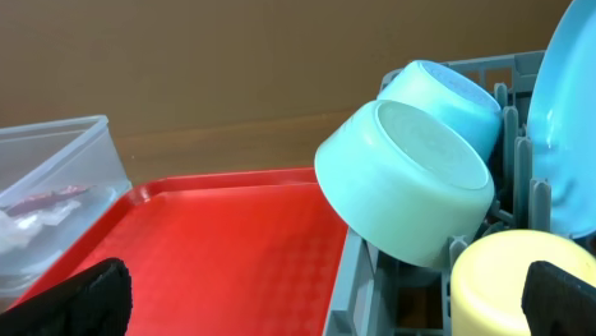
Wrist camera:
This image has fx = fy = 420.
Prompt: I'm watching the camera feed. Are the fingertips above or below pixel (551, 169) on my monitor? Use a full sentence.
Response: The fingertips appear below pixel (551, 169) in the 2D image.

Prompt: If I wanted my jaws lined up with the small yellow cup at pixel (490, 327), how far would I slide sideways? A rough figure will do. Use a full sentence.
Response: The lateral offset of the small yellow cup at pixel (490, 327) from the gripper fingertips is 59 mm to the right.

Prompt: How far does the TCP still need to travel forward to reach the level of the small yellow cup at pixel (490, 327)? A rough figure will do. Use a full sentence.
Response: The forward distance from the fingertips along the gripper's axis to the small yellow cup at pixel (490, 327) is 34 mm.

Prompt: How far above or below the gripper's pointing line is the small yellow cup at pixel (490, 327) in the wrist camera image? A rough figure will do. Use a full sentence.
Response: For the arm to point straight at the small yellow cup at pixel (490, 327), its up/down shift in the gripper's own frame is 56 mm down.

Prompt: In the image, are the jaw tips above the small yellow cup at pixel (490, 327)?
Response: Yes.

